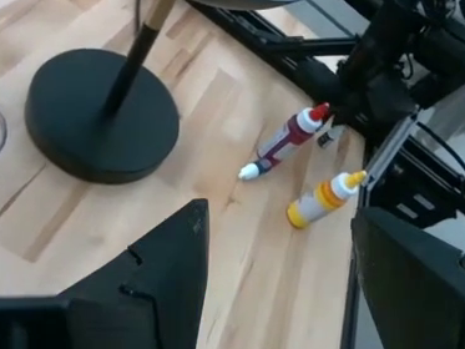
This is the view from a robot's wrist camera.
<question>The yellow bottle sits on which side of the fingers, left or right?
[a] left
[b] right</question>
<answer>b</answer>
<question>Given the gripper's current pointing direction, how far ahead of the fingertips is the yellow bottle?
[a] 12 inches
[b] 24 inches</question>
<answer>a</answer>
